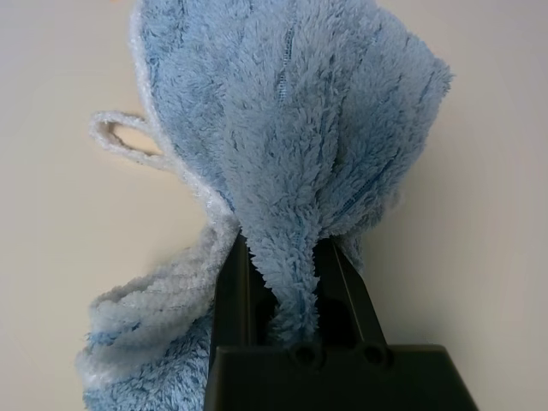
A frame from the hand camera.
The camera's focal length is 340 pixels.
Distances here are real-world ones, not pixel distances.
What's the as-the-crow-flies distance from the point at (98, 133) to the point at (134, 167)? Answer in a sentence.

As the crow flies, the point at (98, 133) to the point at (134, 167) is 2.5 cm.

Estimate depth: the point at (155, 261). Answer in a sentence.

The distance between the camera and the point at (155, 261) comes out to 17.6 cm.

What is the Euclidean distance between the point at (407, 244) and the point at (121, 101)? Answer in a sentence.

The straight-line distance between the point at (407, 244) and the point at (121, 101) is 16.8 cm.

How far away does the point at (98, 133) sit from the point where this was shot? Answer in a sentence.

The distance between the lens and the point at (98, 133) is 17.5 cm.

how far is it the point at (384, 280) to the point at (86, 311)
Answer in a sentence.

A string stretched from the point at (384, 280) to the point at (86, 311) would measure 15.5 cm.

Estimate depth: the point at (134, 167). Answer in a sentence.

From the viewpoint of this photo, the point at (134, 167) is 18.0 cm away.

